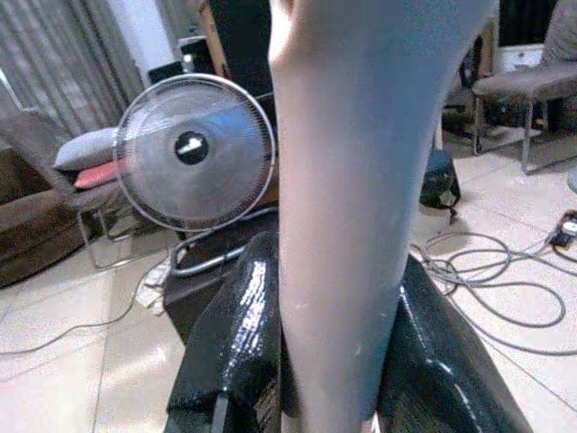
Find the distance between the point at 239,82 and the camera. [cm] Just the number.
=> 112.8
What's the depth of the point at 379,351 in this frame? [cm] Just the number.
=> 6.2
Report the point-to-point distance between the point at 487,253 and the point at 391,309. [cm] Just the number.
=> 131.3
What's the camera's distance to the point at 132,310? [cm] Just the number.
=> 138.5
